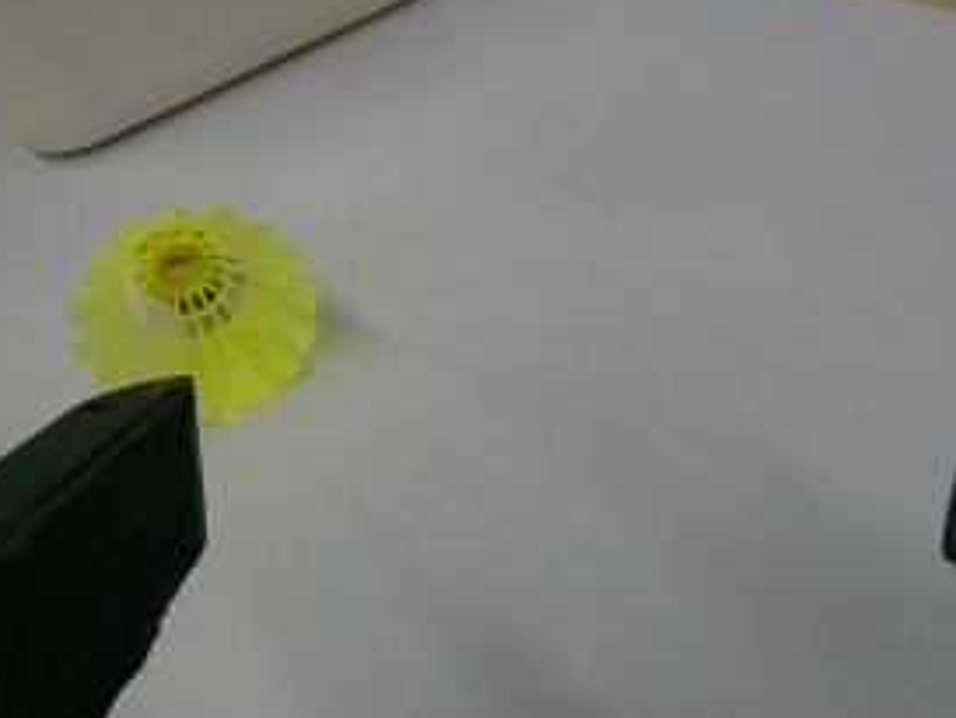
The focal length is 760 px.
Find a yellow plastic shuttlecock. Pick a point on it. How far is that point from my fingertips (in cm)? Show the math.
Where the fingertips would meet: at (556, 387), depth ≈ 11.2 cm
Yellow plastic shuttlecock: at (194, 299), depth ≈ 24.3 cm
Ahead = object depth - fingertip depth = 24.3 - 11.2 = 13.1 cm
Right of the fingertips ≈ -10.5 cm
Down from the fingertips ≈ -2.0 cm
Distance = √(ahead² + right² + down²) = √(13.1² + (-10.5)² + (-2.0)²) = 16.9 cm
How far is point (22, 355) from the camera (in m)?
0.260
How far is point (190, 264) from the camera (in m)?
0.234
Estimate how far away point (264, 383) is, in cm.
23.4
